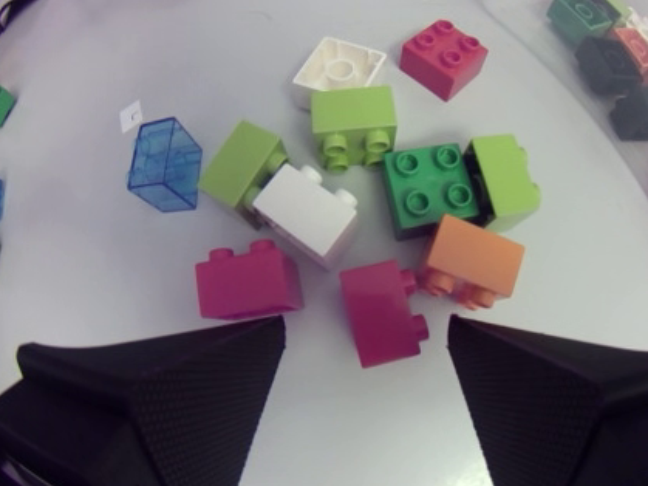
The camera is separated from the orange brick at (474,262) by 0.107 meters.
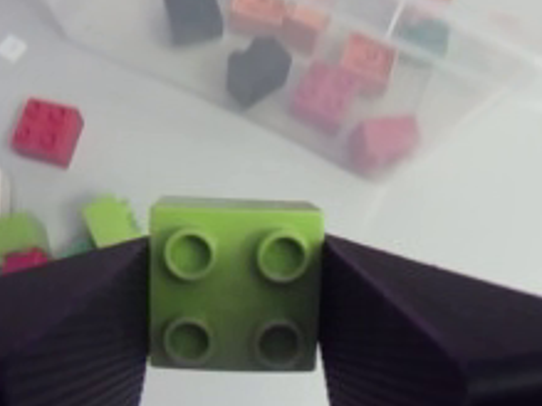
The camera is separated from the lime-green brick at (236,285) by 0.097 meters.
